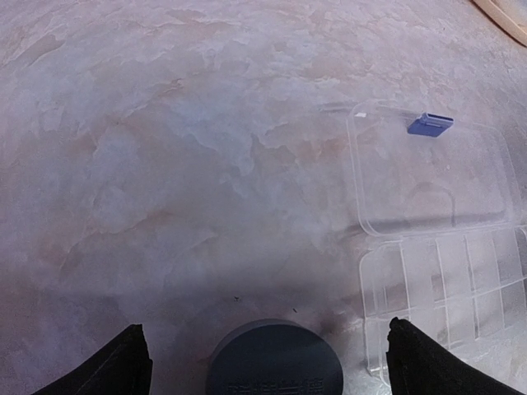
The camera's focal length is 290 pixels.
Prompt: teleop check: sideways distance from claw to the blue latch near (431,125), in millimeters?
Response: 103 millimeters right.

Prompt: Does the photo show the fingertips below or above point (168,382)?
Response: Above.

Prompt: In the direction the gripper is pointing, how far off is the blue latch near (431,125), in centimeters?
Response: 10 centimeters.

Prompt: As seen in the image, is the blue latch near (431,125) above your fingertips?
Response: Yes.

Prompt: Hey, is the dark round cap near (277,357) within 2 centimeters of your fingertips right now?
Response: Yes.

